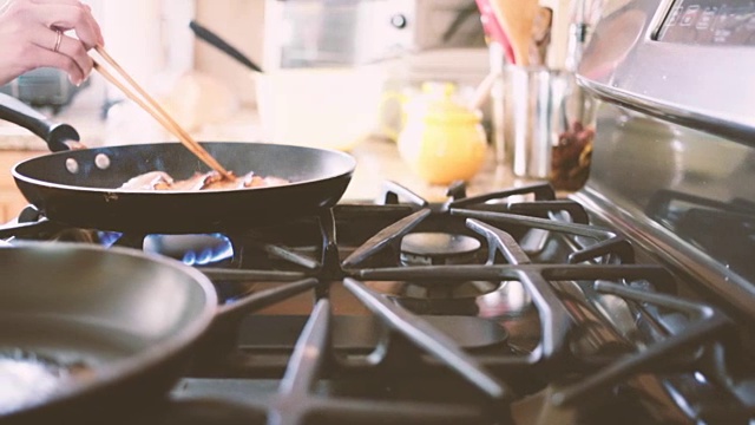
Query: Quick one: depth of the burner cap at (438, 248)?
Result: 1.11 meters.
Query: Hey, how wide's the yellow ceramic jar at (442, 137)?
Result: 0.12 meters.
Query: How long would the burner cap at (438, 248) be if I held it up to a ruler?
Result: 0.07 meters.
Query: What's the camera depth reading for the utensil holder?
Result: 1.50 meters.
Query: In this image, is the utensil holder narrower than 0.086 meters?
Result: Nope.
